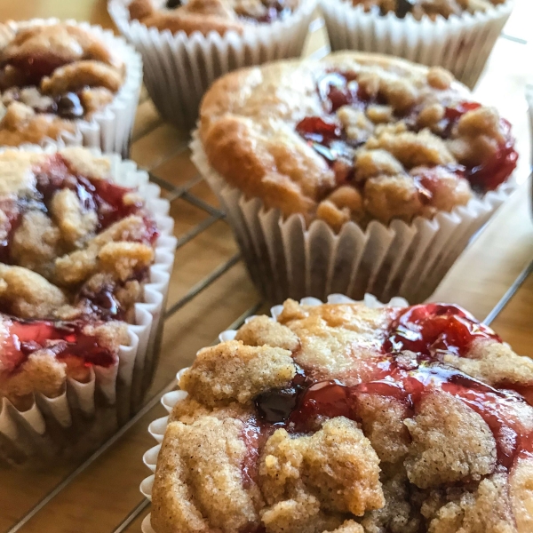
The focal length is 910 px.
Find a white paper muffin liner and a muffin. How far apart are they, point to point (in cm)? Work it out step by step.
White paper muffin liner: pixel (346, 250), depth ≈ 20.5 cm
Muffin: pixel (352, 172), depth ≈ 20.1 cm
Difference across the image ≈ 1.7 cm
Depth difference = 20.5 − 20.1 = 0.4 cm
Total distance = √(difference across the image² + depth difference²) = √(1.7² + 0.4²) = 1.7 cm
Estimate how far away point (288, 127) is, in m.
0.208
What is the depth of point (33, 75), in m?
0.229
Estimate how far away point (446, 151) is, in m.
0.204
